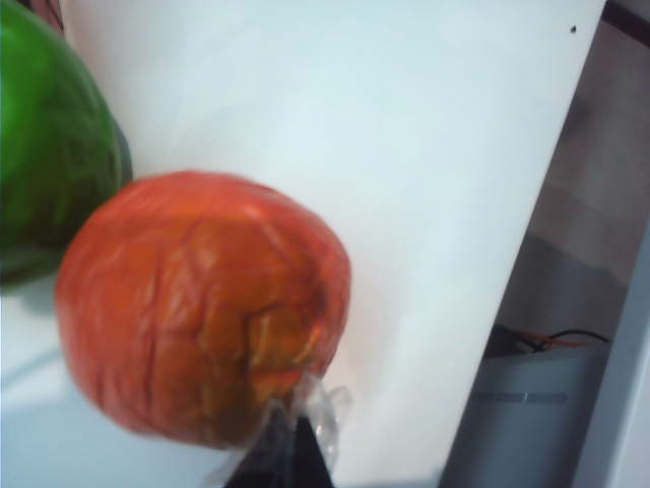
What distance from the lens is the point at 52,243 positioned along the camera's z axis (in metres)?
0.12

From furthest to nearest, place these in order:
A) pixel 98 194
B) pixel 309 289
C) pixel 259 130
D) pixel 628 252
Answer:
1. pixel 628 252
2. pixel 259 130
3. pixel 98 194
4. pixel 309 289

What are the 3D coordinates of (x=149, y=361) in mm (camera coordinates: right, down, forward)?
(-37, 23, 93)

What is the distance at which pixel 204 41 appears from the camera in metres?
0.18

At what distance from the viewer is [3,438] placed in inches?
5.62

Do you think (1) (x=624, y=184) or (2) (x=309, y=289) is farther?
(1) (x=624, y=184)

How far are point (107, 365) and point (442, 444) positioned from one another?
0.12 meters

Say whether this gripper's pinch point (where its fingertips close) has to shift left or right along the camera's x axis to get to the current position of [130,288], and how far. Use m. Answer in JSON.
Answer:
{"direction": "left", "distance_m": 0.032}

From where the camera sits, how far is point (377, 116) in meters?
0.19

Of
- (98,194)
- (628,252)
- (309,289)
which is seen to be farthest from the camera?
(628,252)

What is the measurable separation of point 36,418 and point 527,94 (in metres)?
0.23

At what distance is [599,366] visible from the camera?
0.40m

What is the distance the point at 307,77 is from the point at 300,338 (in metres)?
0.13

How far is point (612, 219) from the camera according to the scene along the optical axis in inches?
43.08

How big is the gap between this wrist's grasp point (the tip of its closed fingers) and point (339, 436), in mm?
76

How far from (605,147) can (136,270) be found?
1275mm

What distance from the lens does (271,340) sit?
9.5 centimetres

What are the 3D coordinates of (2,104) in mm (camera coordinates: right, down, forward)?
(-70, -30, 97)

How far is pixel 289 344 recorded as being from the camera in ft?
0.32

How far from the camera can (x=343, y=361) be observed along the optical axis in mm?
170

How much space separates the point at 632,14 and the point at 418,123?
1.27 metres

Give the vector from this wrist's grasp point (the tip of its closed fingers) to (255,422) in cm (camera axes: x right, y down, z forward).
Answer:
(-0.8, 0.1, 0.6)

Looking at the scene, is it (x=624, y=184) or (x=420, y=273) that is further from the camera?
(x=624, y=184)

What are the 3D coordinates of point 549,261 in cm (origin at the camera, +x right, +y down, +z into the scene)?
(48.1, 3.7, 103.0)

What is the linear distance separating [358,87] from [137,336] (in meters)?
0.14

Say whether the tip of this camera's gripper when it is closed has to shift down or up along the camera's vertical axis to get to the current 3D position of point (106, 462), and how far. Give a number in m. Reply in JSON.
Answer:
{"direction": "down", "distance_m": 0.031}

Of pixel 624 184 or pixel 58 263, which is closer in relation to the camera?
pixel 58 263
